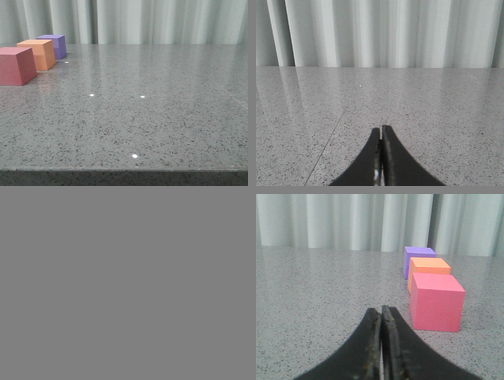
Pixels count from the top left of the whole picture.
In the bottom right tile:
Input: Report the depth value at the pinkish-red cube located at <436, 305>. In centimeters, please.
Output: 29.0 centimeters.
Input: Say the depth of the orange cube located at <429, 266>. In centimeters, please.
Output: Depth: 36.7 centimeters.
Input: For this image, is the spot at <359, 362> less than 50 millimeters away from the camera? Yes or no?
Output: no
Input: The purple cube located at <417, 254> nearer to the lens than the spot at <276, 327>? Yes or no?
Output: no
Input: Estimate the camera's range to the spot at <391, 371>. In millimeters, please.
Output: Roughly 83 millimeters.
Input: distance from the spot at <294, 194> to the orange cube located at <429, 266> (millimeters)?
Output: Close to 530 millimeters.
